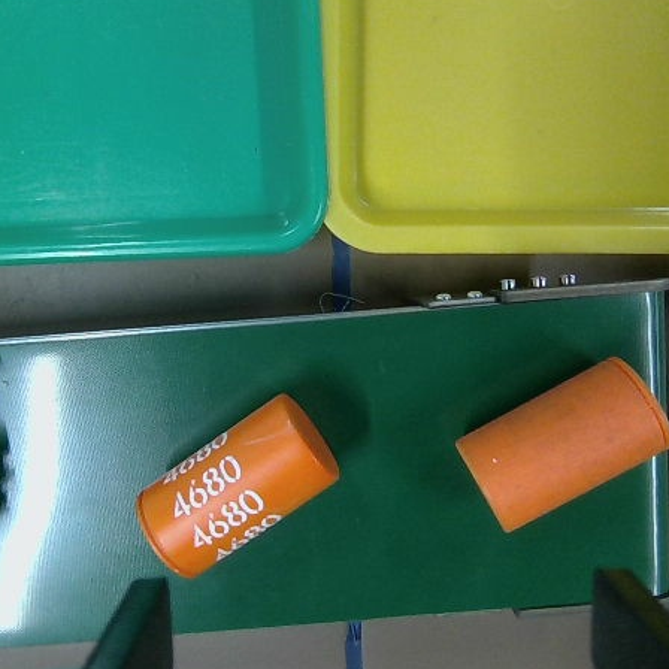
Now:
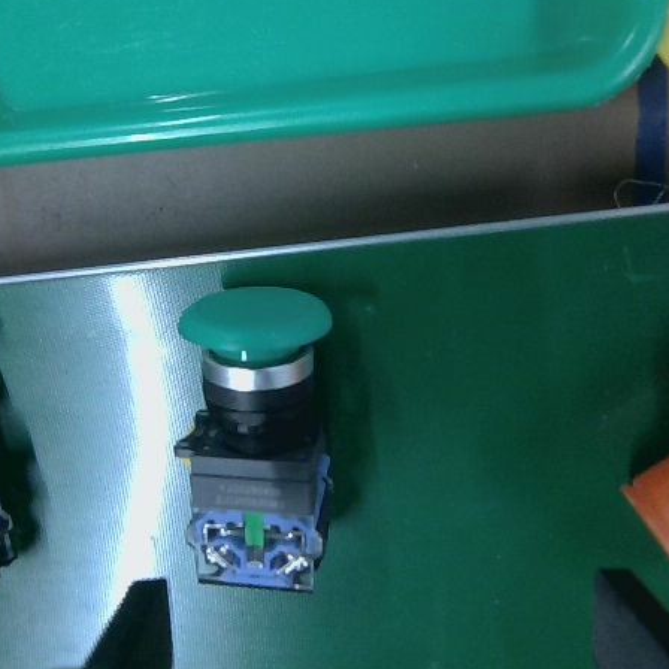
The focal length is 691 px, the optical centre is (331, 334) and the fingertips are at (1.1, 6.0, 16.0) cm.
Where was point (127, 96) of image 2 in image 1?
out of view
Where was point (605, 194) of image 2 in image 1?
[313, 301]
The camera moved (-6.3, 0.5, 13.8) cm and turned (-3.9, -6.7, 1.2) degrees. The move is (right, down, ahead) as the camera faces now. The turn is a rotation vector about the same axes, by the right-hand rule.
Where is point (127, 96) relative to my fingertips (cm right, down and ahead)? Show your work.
Same point in image 1: out of view, so can't triangulate
Depth by eye ≈ 25.2 cm
Right of the camera = (x − centre x) × depth / focal length = (127 − 331) × 25.2 / 691 = -7.4 cm
Down from the camera = (y − centre y) × depth / focal length = (96 − 334) × 25.2 / 691 = -8.7 cm
Offset = (right, down, depth) − fingertips = (-7.4, -8.7, 25.2) − (1.1, 6.0, 16.0) = (-8.5, -14.7, 9.2) cm
Between the fingers? no
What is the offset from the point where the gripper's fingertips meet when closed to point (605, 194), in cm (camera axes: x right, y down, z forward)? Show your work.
Same point in image 1: (313, 301)
Lens distortion: small
Corrected for the turn = (313, 301) rotated by (3.9, 6.7, -1.2) degrees = (393, 253)
Parallax in x = 393 − 605 = -212 px
Pixels from centre = 393 − 331 = 62 px
Depth = (focal length × move right − pixels from centre × move ahead) / parallax = (691 × (-6.3) − 62 × 13.8) / (-212) = (-4353.3 − 855.6) / (-212) = -5208.9 / (-212) = 24.6 cm
Right of the camera = (x − centre x) × depth / focal length = (605 − 331) × 24.6 / 691 = 9.8 cm
Down from the camera = (y − centre y) × depth / focal length = (194 − 334) × 24.6 / 691 = -5.0 cm
Offset = (right, down, depth) − fingertips = (9.8, -5.0, 24.6) − (1.1, 6.0, 16.0) = (8.7, -11.0, 8.6) cm
Between the fingers? no
